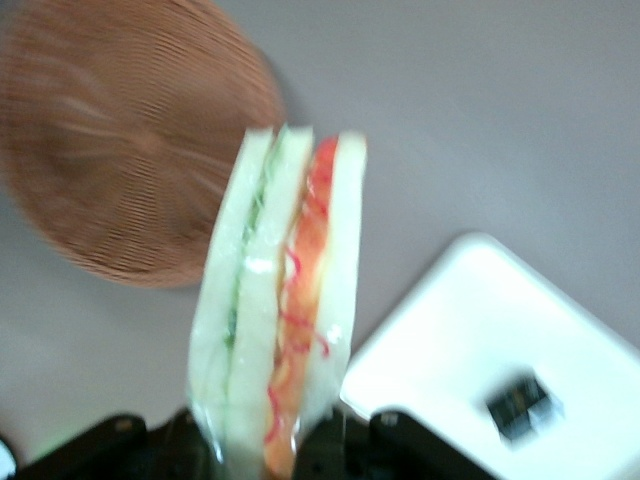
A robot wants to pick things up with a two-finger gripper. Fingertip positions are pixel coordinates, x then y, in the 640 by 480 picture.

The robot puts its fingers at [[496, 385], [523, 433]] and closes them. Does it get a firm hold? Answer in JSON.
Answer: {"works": true}

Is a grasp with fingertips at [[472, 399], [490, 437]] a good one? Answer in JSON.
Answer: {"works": false, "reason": "slips"}

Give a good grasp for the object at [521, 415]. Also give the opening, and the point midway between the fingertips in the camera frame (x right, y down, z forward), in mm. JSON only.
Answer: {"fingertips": [[484, 418], [559, 399]], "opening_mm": 89, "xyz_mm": [238, 196, 461]}

